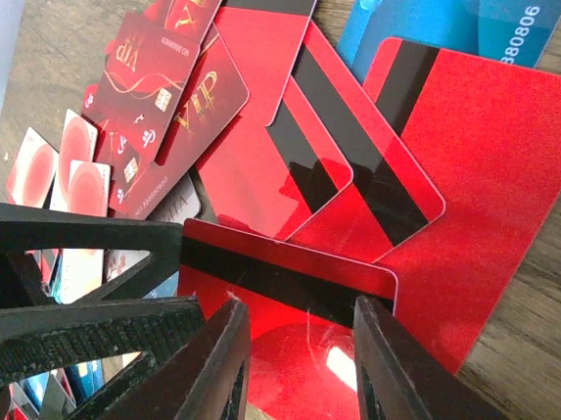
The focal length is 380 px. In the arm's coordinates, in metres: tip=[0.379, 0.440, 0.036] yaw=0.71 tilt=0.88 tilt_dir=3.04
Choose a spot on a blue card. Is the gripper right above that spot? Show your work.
Blue card: at (503, 23)
Where the gripper would land: (333, 315)
Error right in the picture ≈ 0.048 m
Error up in the picture ≈ 0.070 m
Picture right, in the arm's axes = (cos(yaw), sin(yaw)) = (cos(0.71), sin(0.71)) = (0.758, 0.652)
Picture up, in the arm's axes = (-sin(yaw), cos(yaw)) = (-0.652, 0.758)
Move = error right × picture right + error up × picture up = 0.048 × (0.758, 0.652) + 0.070 × (-0.652, 0.758) = (-0.009, 0.084) m
New position = tip + move = (0.379, 0.440) + (-0.009, 0.084) = (0.370, 0.524) m
Distance to move = √((-0.009)² + 0.084²) = 0.084 m
Lined up (within 0.02 m)? 0.084 ≥ 0.02, so no
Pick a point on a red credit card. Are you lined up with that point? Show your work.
Red credit card: at (498, 131)
Where the gripper would land: (333, 315)
Error right in the picture ≈ 0.045 m
Error up in the picture ≈ 0.045 m
Picture right, in the arm's axes = (cos(yaw), sin(yaw)) = (cos(0.71), sin(0.71)) = (0.758, 0.652)
Picture up, in the arm's axes = (-sin(yaw), cos(yaw)) = (-0.652, 0.758)
Move = error right × picture right + error up × picture up = 0.045 × (0.758, 0.652) + 0.045 × (-0.652, 0.758) = (0.005, 0.063) m
New position = tip + move = (0.379, 0.440) + (0.005, 0.063) = (0.384, 0.503) m
Distance to move = √(0.005² + 0.063²) = 0.063 m
Lined up (within 0.02 m)? 0.063 ≥ 0.02, so no
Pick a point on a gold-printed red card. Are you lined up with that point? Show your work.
Gold-printed red card: at (151, 63)
Where the gripper would land: (333, 315)
Error right in the picture ≈ -0.094 m
Error up in the picture ≈ 0.102 m
Picture right, in the arm's axes = (cos(yaw), sin(yaw)) = (cos(0.71), sin(0.71)) = (0.758, 0.652)
Picture up, in the arm's axes = (-sin(yaw), cos(yaw)) = (-0.652, 0.758)
Move = error right × picture right + error up × picture up = -0.094 × (0.758, 0.652) + 0.102 × (-0.652, 0.758) = (-0.138, 0.016) m
New position = tip + move = (0.379, 0.440) + (-0.138, 0.016) = (0.241, 0.456) m
Distance to move = √((-0.138)² + 0.016²) = 0.139 m
Lined up (within 0.02 m)? 0.139 ≥ 0.02, so no
